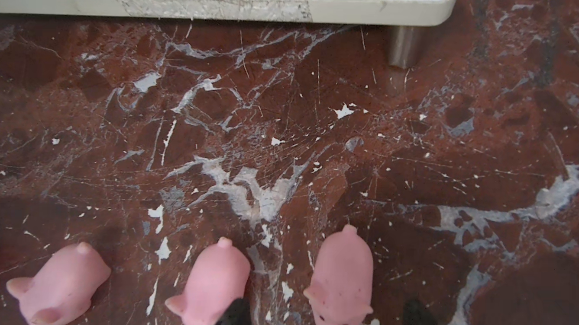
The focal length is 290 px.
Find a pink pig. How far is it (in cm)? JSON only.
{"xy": [54, 294], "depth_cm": 15.9}
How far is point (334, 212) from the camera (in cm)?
17.9
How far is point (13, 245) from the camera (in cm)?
19.8
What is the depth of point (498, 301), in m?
0.153
